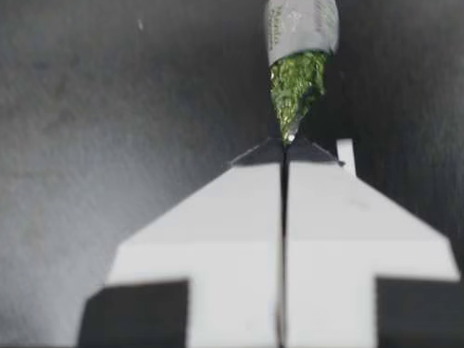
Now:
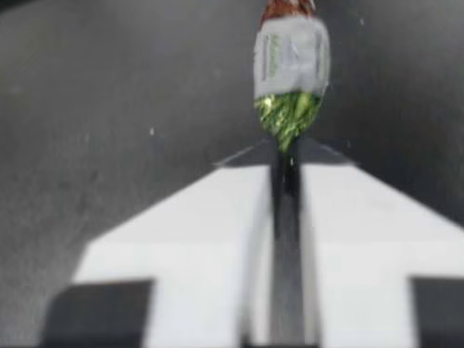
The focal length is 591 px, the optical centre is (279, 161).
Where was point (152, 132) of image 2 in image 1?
[140, 26]
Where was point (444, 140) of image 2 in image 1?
[434, 88]
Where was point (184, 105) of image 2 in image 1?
[177, 2]
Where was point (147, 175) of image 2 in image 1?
[132, 70]
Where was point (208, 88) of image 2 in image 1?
out of view
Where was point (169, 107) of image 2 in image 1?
[159, 1]
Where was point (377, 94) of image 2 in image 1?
[376, 29]
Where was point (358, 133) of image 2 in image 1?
[352, 66]
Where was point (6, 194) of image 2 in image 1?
out of view
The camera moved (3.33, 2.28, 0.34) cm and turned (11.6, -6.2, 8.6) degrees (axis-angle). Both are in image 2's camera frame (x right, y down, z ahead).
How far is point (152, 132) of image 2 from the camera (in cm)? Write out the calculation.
Same point in image 1: (140, 26)
Lens distortion: small
Without the rotation = (140, 26) rotated by (-11.6, 6.2, -8.6) degrees = (199, 166)
Parallax in x = 199 - 152 = 47 px
Pixels from centre = 199 - 279 = -80 px
Depth = (focal length * move right - pixels from centre * move ahead) / parallax = (591 * 3.33 - (-80) * 0.34) / 47 = (1968.03 - (-27.2)) / 47 = 1995.23 / 47 = 42.5 cm
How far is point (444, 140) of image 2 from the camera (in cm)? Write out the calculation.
Same point in image 1: (434, 88)
Lens distortion: small
Without the rotation = (434, 88) rotated by (-11.6, 6.2, -8.6) degrees = (499, 179)
Parallax in x = 499 - 444 = 55 px
Pixels from centre = 499 - 279 = 220 px
Depth = (focal length * move right - pixels from centre * move ahead) / parallax = (591 * 3.33 - 220 * 0.34) / 55 = (1968.03 - 74.8) / 55 = 1893.23 / 55 = 34.4 cm
